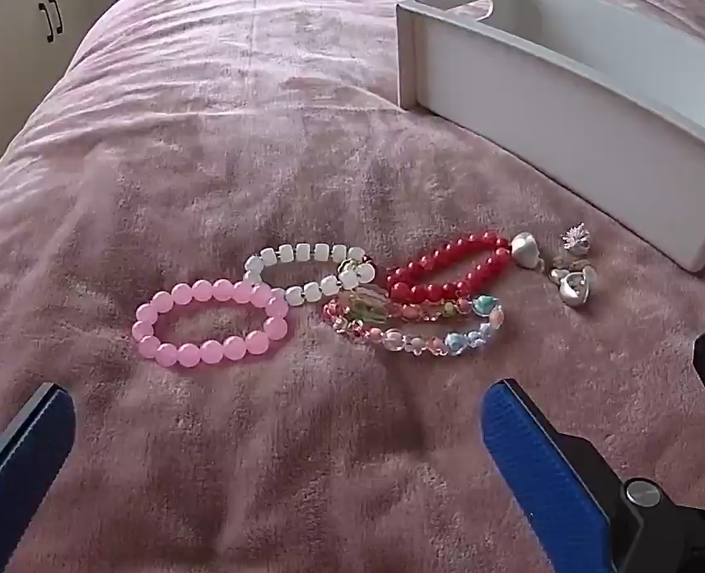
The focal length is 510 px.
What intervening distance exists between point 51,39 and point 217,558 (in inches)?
61.11

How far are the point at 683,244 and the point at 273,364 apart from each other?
27.0 centimetres

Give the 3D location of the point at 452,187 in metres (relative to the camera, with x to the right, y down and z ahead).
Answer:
(0.070, -0.067, 0.340)

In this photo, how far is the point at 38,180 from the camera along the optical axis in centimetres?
34.0

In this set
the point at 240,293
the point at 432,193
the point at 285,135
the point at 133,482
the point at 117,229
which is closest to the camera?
the point at 133,482

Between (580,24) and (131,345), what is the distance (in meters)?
0.462

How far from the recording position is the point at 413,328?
263 mm

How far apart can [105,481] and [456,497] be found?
151mm

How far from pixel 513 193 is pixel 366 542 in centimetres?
24.6

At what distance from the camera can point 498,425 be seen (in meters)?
0.111

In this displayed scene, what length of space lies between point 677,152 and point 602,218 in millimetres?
82

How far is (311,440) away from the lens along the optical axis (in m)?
0.216

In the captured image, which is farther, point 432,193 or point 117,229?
point 432,193

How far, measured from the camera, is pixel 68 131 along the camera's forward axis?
39.1 cm

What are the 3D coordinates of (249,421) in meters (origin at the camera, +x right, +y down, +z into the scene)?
(-0.045, 0.062, 0.222)

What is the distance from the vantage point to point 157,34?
1.777ft

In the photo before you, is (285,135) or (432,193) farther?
(285,135)

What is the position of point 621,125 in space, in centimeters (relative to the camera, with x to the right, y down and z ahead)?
(17.3, -9.5, 27.5)

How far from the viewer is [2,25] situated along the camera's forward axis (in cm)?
90.9

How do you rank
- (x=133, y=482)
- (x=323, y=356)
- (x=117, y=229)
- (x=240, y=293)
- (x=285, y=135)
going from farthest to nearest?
(x=285, y=135), (x=117, y=229), (x=240, y=293), (x=323, y=356), (x=133, y=482)

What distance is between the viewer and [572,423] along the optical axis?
22.1 cm

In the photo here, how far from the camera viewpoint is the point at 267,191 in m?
0.331
